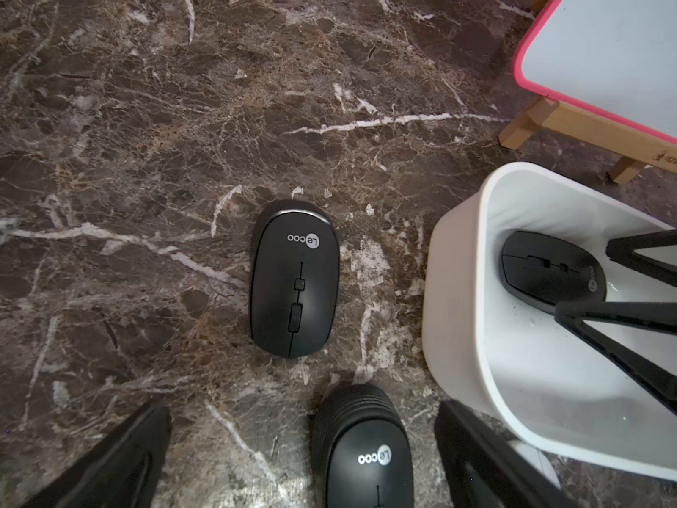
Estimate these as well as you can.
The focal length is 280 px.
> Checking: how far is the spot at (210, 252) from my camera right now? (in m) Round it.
Approximately 0.18 metres.
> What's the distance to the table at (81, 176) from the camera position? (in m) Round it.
Somewhere near 0.16 metres.
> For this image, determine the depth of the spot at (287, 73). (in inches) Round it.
9 inches from the camera.
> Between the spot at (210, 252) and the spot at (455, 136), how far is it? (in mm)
About 249 millimetres.
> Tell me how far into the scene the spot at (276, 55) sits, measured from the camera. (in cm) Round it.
24 centimetres, roughly.
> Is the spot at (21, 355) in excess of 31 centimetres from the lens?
no
